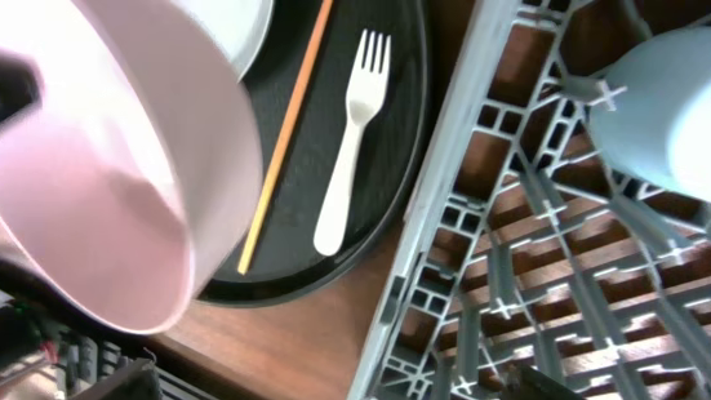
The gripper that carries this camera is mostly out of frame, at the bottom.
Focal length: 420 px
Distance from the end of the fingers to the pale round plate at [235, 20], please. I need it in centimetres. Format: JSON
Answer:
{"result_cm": 28.0}
